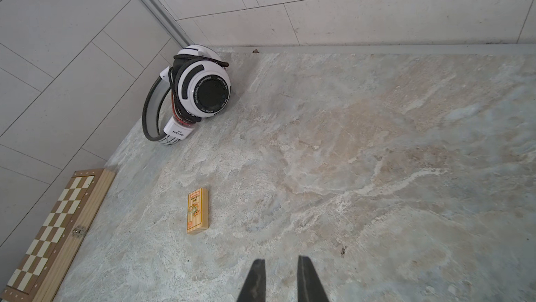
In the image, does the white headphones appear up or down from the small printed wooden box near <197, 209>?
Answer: up
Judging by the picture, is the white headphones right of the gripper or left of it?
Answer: left
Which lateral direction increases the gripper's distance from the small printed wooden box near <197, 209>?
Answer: right
